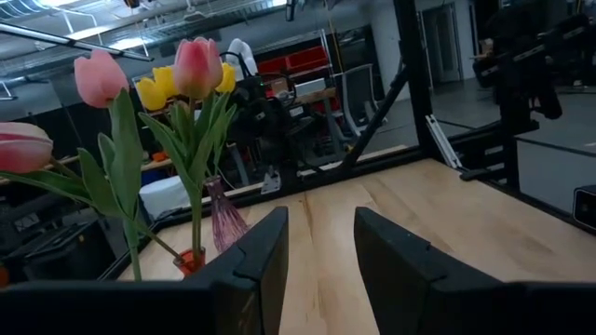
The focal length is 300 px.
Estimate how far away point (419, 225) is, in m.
0.484
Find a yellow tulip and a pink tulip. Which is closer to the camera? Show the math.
Yellow tulip: pixel (152, 96), depth ≈ 43.4 cm
Pink tulip: pixel (100, 77), depth ≈ 21.8 cm
Comparison: 21.8 < 43.4
Answer: pink tulip
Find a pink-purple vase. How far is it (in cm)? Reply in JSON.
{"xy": [230, 227], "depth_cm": 53.9}
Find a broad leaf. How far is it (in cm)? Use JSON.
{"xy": [48, 180], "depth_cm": 22.8}
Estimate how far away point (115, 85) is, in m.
0.222
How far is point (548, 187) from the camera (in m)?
2.095
